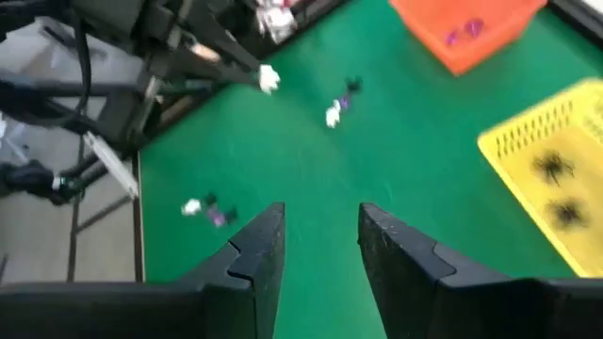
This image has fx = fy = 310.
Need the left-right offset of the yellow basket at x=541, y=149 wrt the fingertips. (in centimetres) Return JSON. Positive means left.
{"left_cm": -24.5}
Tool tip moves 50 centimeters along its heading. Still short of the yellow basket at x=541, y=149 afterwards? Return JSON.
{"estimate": false}
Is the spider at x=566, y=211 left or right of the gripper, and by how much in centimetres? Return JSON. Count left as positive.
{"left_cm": -24.8}
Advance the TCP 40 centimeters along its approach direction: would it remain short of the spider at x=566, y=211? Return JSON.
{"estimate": false}
